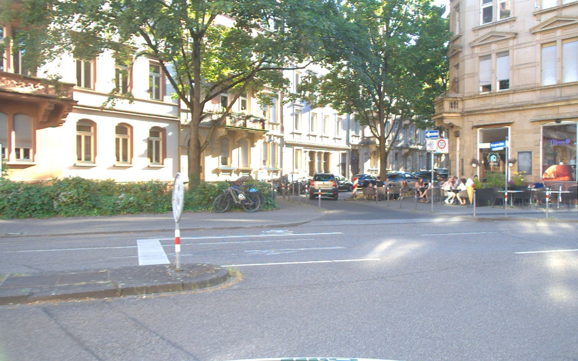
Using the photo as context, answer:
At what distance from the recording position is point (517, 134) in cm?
2555

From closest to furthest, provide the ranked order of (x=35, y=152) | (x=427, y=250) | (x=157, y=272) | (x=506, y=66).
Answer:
1. (x=157, y=272)
2. (x=427, y=250)
3. (x=35, y=152)
4. (x=506, y=66)

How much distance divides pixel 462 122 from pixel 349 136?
2364 cm

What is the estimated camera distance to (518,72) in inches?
1005

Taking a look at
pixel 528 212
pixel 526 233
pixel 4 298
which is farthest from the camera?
pixel 528 212

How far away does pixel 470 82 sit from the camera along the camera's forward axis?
27.7 m

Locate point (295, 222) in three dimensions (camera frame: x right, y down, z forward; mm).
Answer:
(58, 1419, 16070)

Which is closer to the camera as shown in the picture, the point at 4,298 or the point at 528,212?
the point at 4,298

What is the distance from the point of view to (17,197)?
53.8 feet

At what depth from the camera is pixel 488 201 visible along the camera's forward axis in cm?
2296

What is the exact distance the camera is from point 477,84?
27297 millimetres

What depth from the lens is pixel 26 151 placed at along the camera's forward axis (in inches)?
1028

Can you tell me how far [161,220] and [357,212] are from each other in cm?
801

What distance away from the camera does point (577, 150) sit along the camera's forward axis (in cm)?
2324

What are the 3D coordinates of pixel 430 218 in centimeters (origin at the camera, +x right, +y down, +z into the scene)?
(516, 149, 1837)

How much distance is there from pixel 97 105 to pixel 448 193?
63.1 ft

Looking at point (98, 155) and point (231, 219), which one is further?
point (98, 155)

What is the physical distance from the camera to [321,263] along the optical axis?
816cm

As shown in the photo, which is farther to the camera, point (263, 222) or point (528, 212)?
point (528, 212)

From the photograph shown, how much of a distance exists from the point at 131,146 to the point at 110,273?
2335 cm

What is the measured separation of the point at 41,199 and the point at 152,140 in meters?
13.9

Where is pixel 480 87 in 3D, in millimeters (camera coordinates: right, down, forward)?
(10525, -4844, 27374)

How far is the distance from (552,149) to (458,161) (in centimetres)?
613
